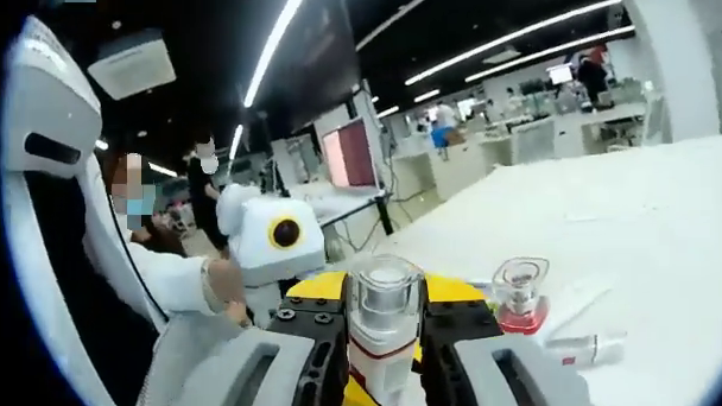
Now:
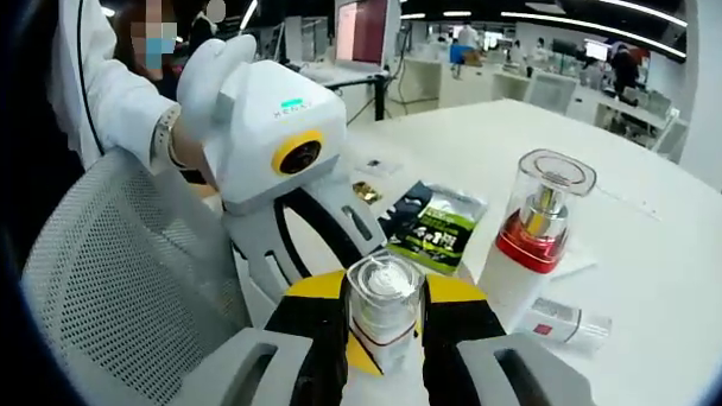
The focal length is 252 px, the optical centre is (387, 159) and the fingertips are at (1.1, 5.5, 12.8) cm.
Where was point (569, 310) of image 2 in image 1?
[584, 339]
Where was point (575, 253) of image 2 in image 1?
[586, 290]
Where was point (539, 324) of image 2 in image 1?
[563, 359]
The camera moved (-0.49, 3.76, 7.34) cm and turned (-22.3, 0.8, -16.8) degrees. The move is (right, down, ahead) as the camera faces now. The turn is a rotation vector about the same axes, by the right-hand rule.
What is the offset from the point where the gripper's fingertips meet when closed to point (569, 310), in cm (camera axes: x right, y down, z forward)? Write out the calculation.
Same point in image 1: (584, 339)
Lens distortion: too large to triangulate
Depth ~ 14.6 cm
Right of the camera ~ 15.9 cm
Down from the camera ~ 13.2 cm
Offset = (right, down, depth) - fingertips = (15.9, 13.2, 14.6) - (1.1, 5.5, 12.8) = (14.8, 7.7, 1.8) cm
If I closed now, would that point be between the fingertips? no
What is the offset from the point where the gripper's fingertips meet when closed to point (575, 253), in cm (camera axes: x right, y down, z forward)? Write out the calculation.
Same point in image 1: (586, 290)
Lens distortion: large, but it has little effect on this depth
With the camera's turn undone = (586, 290) rotated by (22.3, -0.8, 16.8) degrees = (527, 224)
Parallax in x = 527 - 575 = -48 px
Pixels from centre = 527 - 387 = 140 px
Depth = (focal length * move right - pixels from centre * move ahead) / parallax = (252 * (-0.49) - 140 * 7.34) / (-48) = (-123.48 - 1027.6) / (-48) = -1151.08 / (-48) = 24.0 cm
Right of the camera ~ 24.2 cm
Down from the camera ~ 12.1 cm
Offset = (right, down, depth) - fingertips = (24.2, 12.1, 24.0) - (1.1, 5.5, 12.8) = (23.1, 6.6, 11.2) cm
If I closed now, would that point be between the fingertips? no
